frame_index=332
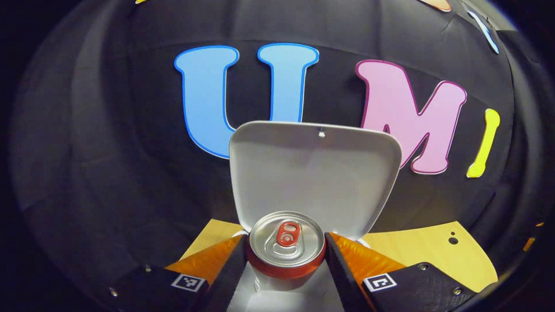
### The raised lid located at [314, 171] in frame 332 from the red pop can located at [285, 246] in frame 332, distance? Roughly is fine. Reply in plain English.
The red pop can located at [285, 246] in frame 332 lies at a distance from the raised lid located at [314, 171] in frame 332 of about 4 inches.

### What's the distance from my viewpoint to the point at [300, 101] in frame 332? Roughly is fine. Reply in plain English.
The distance from the camera to the point at [300, 101] in frame 332 is 15 inches.

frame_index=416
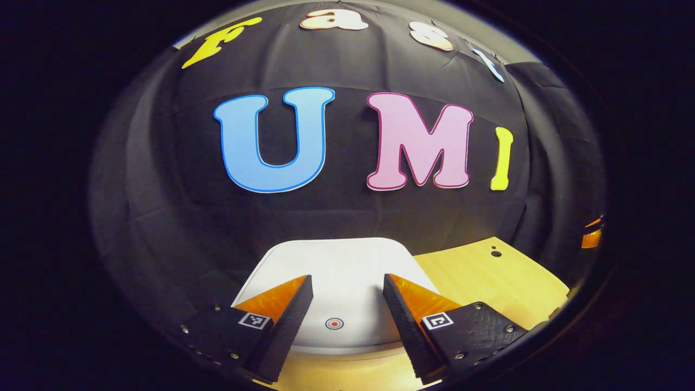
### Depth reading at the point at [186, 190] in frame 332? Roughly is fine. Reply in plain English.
Seen from the camera, the point at [186, 190] in frame 332 lies at a depth of 21 inches.

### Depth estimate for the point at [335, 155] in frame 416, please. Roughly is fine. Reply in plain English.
The z-distance from the camera to the point at [335, 155] in frame 416 is 17 inches.

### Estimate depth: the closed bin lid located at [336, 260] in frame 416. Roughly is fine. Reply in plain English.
The picture puts the closed bin lid located at [336, 260] in frame 416 at a depth of 9 inches.

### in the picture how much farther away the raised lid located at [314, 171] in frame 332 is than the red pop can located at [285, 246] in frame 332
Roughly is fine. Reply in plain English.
The additional distance from the camera to the raised lid located at [314, 171] in frame 332, beyond the red pop can located at [285, 246] in frame 332, is 3 inches.

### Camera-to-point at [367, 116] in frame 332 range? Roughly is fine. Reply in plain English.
The camera sees the point at [367, 116] in frame 332 at a depth of 15 inches.

